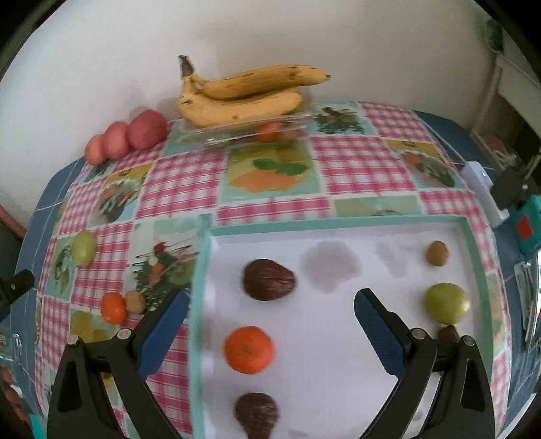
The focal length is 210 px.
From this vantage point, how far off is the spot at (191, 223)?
about 0.220 metres
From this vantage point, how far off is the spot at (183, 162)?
about 0.275 metres
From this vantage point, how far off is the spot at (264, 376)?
about 0.142 metres
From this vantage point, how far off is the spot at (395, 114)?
about 0.298 metres
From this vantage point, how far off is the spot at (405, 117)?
about 0.293 metres
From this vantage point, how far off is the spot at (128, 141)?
about 0.304 metres
